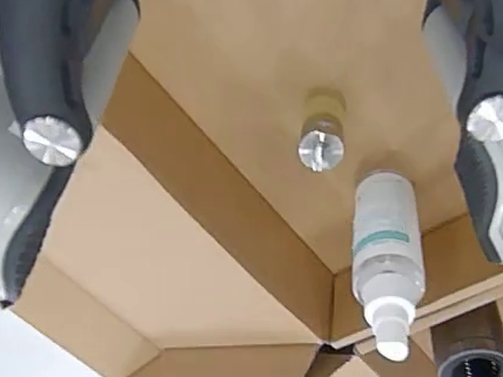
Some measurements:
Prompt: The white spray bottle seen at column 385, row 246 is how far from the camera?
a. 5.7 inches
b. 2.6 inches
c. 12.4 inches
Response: c

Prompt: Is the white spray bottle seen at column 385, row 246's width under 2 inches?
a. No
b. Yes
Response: b

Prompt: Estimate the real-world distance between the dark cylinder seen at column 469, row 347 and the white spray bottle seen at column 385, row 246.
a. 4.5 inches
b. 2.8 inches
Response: a

